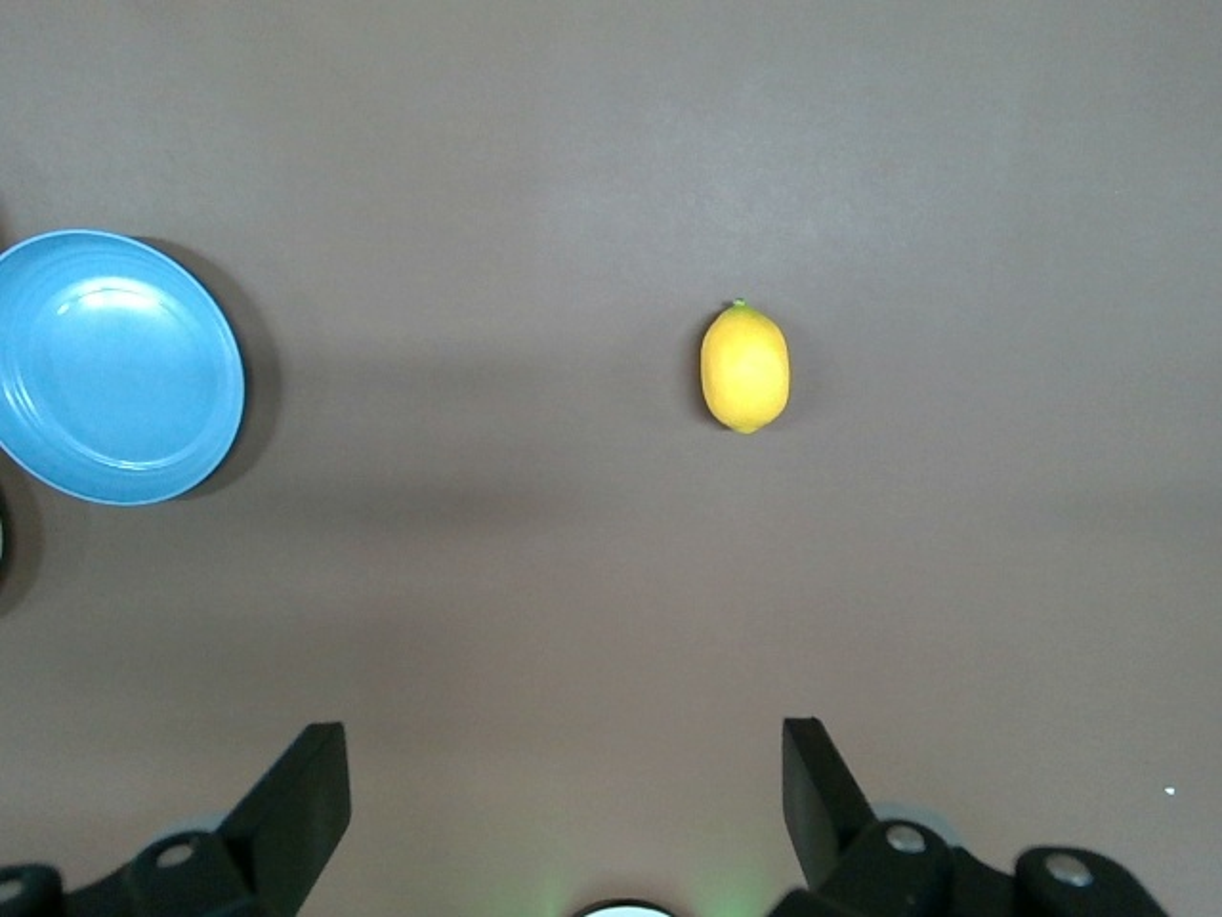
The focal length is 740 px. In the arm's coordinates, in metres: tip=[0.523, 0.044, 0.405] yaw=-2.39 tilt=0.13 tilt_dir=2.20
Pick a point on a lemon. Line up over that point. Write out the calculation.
Lemon: at (745, 354)
Going straight down, the gripper lands at: (603, 411)
Gap right in the picture ~ 0.095 m
Gap up in the picture ~ 0.048 m
Picture right, in the arm's axes = (cos(yaw), sin(yaw)) = (cos(-2.39), sin(-2.39)) = (-0.731, -0.683)
Picture up, in the arm's axes = (-sin(yaw), cos(yaw)) = (0.683, -0.731)
Move = gap right * picture right + gap up * picture up = 0.095 * (-0.731, -0.683) + 0.048 * (0.683, -0.731) = (-0.037, -0.100) m
Goal = tip + move = (0.523, 0.044) + (-0.037, -0.100) = (0.486, -0.056) m
Distance to move = sqrt((-0.037)**2 + (-0.100)**2) = 0.107 m
Lined up before the move (within 0.02 m)? 0.107 >= 0.02, so no
